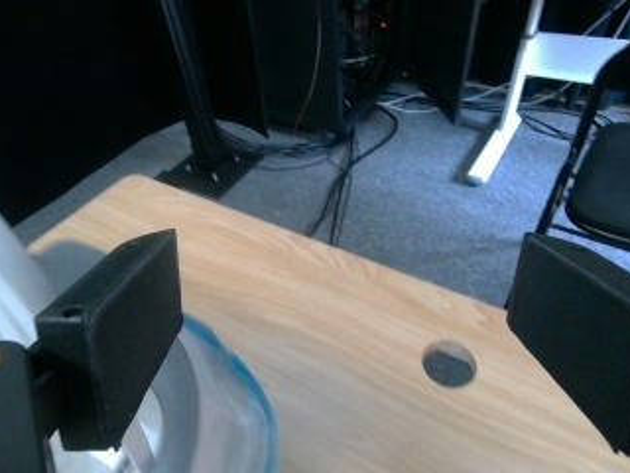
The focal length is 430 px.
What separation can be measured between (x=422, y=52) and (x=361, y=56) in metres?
0.257

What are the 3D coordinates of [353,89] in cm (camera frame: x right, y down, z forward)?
(16.2, -62.5, 182.5)

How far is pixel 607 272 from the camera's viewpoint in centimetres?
7.5

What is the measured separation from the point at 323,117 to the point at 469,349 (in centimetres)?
139.3

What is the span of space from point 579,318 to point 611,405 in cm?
1.4

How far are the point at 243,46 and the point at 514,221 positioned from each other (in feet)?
3.497

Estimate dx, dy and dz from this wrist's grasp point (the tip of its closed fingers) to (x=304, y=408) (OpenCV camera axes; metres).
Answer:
(-0.016, 0.152, 0.280)

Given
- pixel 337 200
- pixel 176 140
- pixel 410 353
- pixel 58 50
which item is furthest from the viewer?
pixel 176 140

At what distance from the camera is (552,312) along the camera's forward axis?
83 millimetres

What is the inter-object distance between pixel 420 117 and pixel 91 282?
6.562ft

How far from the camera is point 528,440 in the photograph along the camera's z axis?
0.359 m

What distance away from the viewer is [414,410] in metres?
0.383

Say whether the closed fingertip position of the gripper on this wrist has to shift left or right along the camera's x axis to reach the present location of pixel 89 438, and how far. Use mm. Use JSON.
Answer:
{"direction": "left", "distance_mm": 41}

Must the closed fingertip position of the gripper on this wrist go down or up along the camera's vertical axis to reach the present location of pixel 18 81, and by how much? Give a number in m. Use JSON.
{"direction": "up", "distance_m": 0.441}

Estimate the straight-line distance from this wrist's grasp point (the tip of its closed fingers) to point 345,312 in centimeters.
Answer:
36.3

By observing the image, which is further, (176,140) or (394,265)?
(176,140)

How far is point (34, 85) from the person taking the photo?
1201mm

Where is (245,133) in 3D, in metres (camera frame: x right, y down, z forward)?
(-0.313, -0.462, 1.902)

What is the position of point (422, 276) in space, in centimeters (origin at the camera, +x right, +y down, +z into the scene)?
(31.7, 12.0, 128.1)

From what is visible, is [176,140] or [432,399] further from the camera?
[176,140]

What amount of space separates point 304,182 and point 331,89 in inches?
14.06

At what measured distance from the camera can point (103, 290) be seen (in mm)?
67

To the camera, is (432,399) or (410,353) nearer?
(432,399)

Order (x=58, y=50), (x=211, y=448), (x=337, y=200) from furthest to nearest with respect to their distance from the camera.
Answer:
(x=337, y=200), (x=58, y=50), (x=211, y=448)

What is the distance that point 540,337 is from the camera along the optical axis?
8.7 centimetres

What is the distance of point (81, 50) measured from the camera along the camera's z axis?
1271mm

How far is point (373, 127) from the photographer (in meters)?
1.899
